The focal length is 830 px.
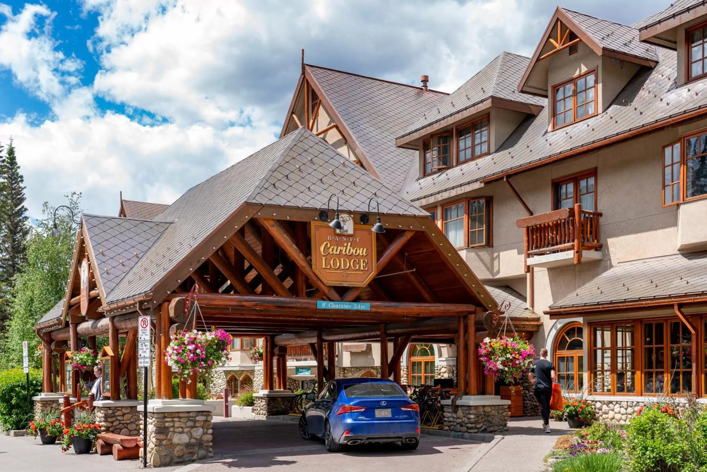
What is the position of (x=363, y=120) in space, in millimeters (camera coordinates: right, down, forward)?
(394, -4641, 33625)

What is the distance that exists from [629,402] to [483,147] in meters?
11.2

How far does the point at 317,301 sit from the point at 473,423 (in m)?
4.59

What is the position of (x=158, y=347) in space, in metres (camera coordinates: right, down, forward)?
(-3.67, 2.10, 15.71)

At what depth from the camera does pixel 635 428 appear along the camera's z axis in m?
11.0

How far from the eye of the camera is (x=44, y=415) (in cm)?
2122

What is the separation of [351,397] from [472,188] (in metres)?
11.3

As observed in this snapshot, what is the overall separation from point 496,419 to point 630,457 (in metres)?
7.51

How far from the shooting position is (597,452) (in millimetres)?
12031

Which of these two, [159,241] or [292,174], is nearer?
[292,174]

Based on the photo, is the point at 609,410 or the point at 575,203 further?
the point at 575,203

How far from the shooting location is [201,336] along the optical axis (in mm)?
14969

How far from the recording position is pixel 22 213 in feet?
219

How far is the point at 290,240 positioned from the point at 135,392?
5608 millimetres

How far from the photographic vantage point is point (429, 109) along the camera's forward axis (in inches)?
1425

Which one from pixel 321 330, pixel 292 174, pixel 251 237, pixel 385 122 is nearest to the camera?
pixel 292 174

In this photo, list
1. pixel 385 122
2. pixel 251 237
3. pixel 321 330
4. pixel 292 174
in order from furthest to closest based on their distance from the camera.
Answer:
pixel 385 122 > pixel 321 330 > pixel 251 237 > pixel 292 174

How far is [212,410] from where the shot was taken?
625 inches

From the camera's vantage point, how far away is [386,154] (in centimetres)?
3241

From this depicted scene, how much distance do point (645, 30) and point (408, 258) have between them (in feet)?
25.9

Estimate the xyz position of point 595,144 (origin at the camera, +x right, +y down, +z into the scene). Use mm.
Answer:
(5960, -2261, 20547)

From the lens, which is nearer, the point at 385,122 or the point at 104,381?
the point at 104,381

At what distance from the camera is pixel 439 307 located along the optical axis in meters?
18.9
